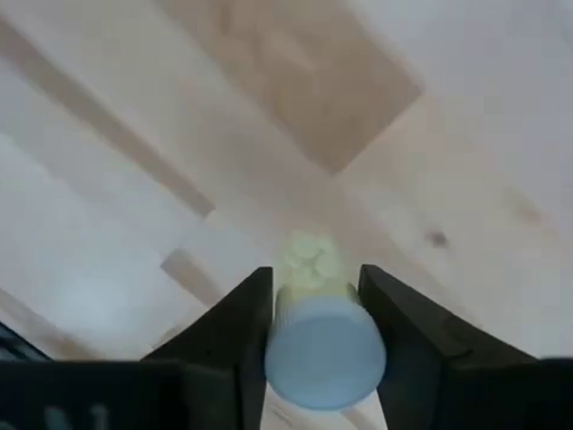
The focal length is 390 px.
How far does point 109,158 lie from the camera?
6.41 inches

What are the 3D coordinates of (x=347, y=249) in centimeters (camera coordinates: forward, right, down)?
(16.6, 2.6, 1.4)

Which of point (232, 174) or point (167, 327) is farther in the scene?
point (167, 327)

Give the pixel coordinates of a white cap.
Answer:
(324,346)

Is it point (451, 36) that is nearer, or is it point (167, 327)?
point (451, 36)

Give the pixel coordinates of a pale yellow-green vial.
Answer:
(312, 287)

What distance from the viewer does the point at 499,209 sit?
15.1 cm

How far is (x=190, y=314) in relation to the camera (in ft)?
0.625

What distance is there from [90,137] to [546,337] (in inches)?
8.38

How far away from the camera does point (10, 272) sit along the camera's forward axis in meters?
0.195

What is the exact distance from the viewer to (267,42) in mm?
138

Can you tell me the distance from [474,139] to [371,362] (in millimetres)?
100

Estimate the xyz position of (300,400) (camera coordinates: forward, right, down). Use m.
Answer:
(0.079, 0.003, 0.038)

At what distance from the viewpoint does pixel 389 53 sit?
13.4 centimetres

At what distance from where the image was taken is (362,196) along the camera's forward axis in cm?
15.6

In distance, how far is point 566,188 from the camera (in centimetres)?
14.5

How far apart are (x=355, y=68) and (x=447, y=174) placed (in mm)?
53

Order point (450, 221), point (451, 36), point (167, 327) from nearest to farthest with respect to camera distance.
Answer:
point (451, 36), point (450, 221), point (167, 327)

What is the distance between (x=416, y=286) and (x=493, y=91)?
82 millimetres
